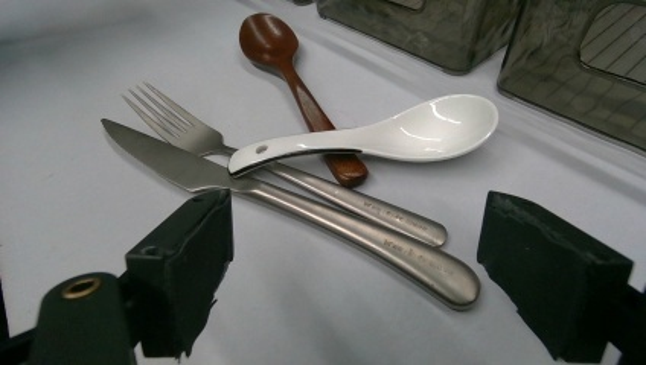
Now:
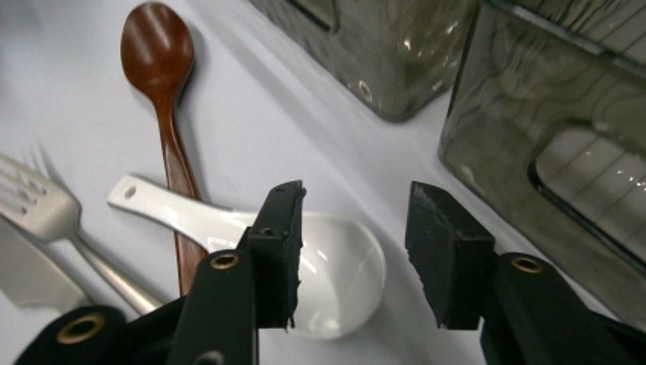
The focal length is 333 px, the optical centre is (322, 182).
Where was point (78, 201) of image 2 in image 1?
[218, 132]
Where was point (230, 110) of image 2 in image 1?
[332, 75]
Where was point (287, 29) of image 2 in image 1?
[366, 28]
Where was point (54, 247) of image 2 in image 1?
[207, 159]
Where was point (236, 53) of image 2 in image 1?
[326, 46]
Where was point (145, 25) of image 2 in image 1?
[259, 22]
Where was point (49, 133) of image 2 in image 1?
[179, 96]
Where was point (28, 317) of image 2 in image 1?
hidden
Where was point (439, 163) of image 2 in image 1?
[498, 93]
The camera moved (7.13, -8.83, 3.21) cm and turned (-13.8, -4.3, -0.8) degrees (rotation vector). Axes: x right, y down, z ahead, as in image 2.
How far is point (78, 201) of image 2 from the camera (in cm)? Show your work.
In image 1: (218, 132)
Lens distortion: small
Without the rotation = (218, 132) rotated by (13.8, 4.3, 0.8) degrees = (240, 46)
Parallax in x = 240 − 78 = 162 px
Pixels from centre = 240 − 322 = -82 px
Depth = (focal length × move right − pixels from centre × move ahead) ÷ parallax = (333 × 7.13 − (-82) × 3.21) ÷ 162 = (2374.29 − (-263.22)) ÷ 162 = 2637.51 ÷ 162 = 16.3 cm
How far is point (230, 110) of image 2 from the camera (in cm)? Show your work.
In image 1: (332, 75)
Lens distortion: small
Without the rotation = (332, 75) rotated by (13.8, 4.3, 0.8) degrees = (362, -24)
Parallax in y = -24 − 110 = -134 px
Pixels from centre = -24 − 182 = -206 px
Depth = (focal length × move down − pixels from centre × move ahead) ÷ parallax = (333 × (-8.83) − (-206) × 3.21) ÷ (-134) = (-2940.39 − (-661.26)) ÷ (-134) = -2279.13 ÷ (-134) = 17.0 cm
